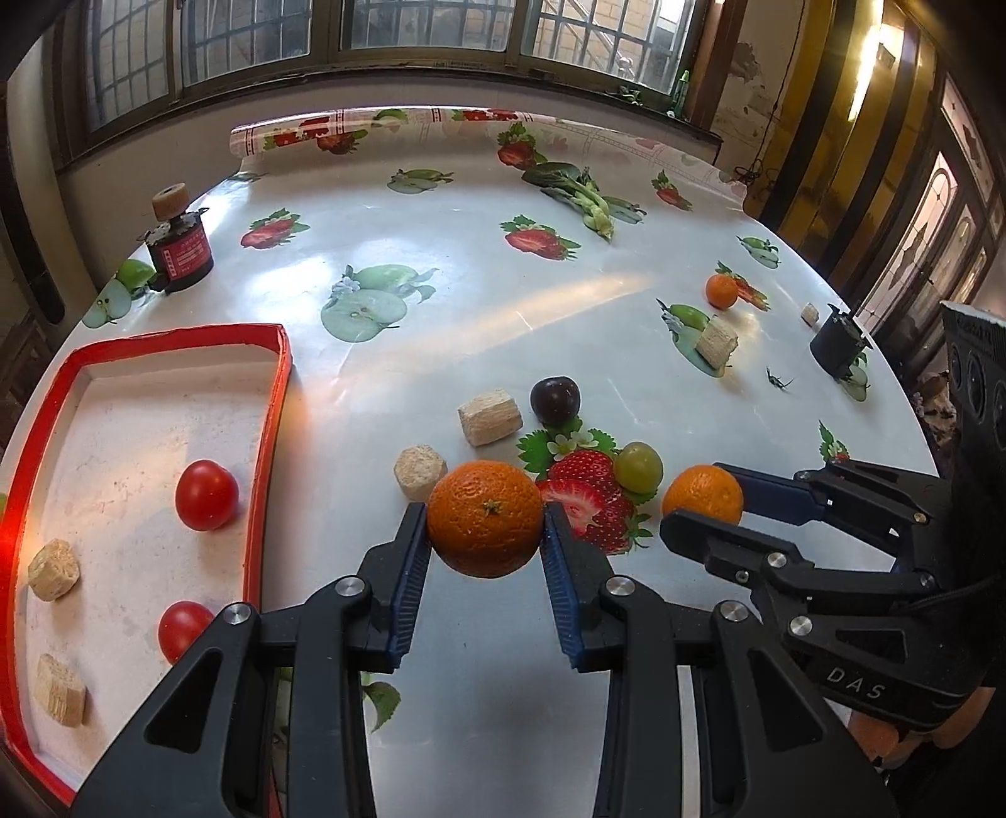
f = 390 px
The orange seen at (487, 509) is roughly 0.034 meters across.
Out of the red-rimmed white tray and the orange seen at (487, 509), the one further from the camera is the red-rimmed white tray.
